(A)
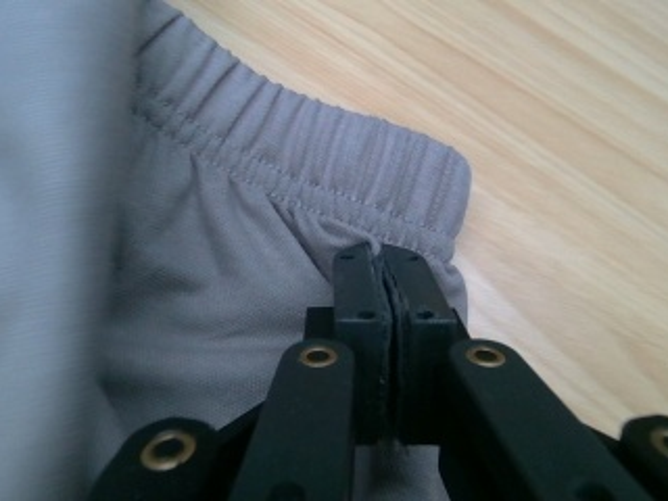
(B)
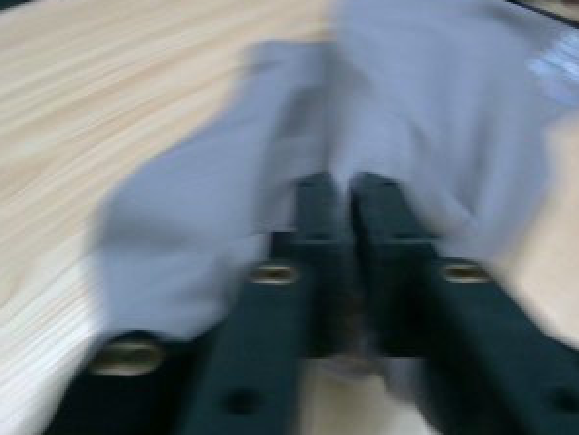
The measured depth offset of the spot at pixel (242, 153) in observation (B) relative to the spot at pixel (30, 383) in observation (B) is 7.6 centimetres.
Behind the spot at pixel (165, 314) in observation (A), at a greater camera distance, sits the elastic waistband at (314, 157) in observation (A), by 2.2 centimetres.
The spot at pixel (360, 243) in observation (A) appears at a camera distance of 10.6 centimetres.
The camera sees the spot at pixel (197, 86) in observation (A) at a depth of 10.9 centimetres.
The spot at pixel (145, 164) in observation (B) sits 26.8 centimetres from the camera.
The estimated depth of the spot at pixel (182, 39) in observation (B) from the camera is 35.4 centimetres.
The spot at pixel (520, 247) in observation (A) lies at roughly 13.4 centimetres from the camera.
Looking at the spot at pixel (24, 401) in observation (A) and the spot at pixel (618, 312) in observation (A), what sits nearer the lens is the spot at pixel (24, 401) in observation (A).
